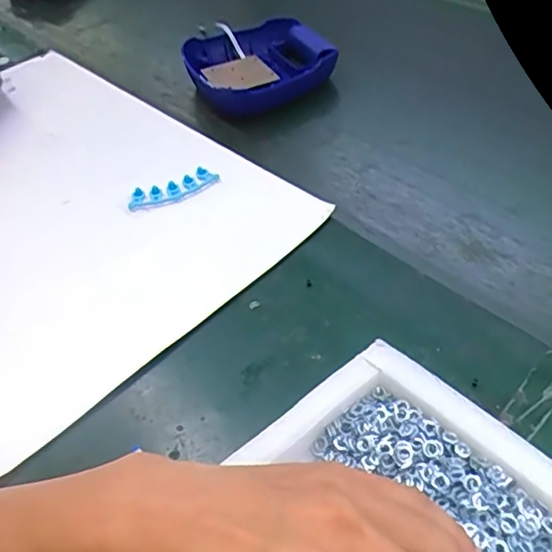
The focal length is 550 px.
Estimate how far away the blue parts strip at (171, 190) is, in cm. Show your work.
Edge pixels: (127, 205), (219, 175)
Physical span: about 10.3 cm
Span in pixels = sqrt((219 - 127)^2 + (205 - 175)^2) = 97 px
Distance from the camera = focal length * physical span / span in pixels = 550 * 10.3 / 97 = 58.4 cm
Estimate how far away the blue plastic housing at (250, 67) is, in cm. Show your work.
Edge pixels: (198, 92), (333, 45)
Physical span: about 18.9 cm
Span in pixels = sqrt((333 - 198)^2 + (92 - 45)^2) = 143 px
Distance from the camera = focal length * physical span / span in pixels = 550 * 18.9 / 143 = 72.7 cm
